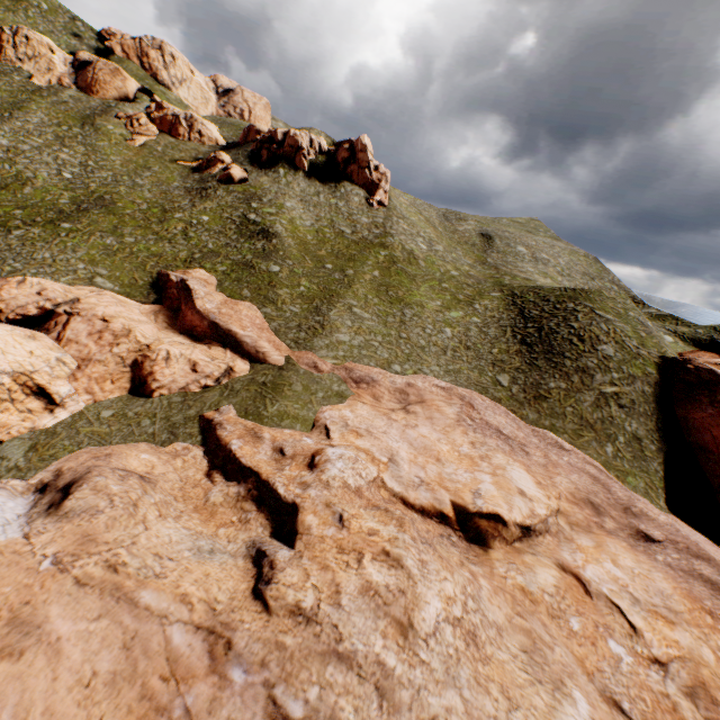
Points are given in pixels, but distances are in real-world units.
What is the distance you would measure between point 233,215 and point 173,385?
3077 cm

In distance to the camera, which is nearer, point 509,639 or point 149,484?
point 509,639

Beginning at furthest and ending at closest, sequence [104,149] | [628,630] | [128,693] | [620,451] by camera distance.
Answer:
[104,149]
[620,451]
[628,630]
[128,693]

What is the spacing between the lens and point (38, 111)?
55.7 meters

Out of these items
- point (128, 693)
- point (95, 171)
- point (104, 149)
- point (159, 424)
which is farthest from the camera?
point (104, 149)

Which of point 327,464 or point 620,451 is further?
point 620,451

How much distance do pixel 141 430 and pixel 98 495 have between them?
31.0ft

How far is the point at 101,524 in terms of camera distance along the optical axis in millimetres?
13555

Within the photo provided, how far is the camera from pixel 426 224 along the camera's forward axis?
6378 centimetres

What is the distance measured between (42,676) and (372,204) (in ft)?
196

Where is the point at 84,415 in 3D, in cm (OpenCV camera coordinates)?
(-1819, 368, 2381)

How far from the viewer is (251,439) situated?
71.6 ft

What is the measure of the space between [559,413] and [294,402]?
73.6 ft

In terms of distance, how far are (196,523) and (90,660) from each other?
5.91 meters

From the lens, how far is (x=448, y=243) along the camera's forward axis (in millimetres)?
61844

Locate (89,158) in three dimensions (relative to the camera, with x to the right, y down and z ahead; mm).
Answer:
(-39668, -29607, 52781)

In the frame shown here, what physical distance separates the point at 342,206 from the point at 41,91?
54.2 metres

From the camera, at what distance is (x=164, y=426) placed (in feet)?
78.1

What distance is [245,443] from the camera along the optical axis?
2127 centimetres

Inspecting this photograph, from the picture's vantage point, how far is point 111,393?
25281 mm

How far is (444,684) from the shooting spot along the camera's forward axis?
1160cm

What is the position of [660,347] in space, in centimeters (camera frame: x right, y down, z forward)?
(3022, -130, 3616)

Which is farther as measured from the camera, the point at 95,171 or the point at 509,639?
the point at 95,171
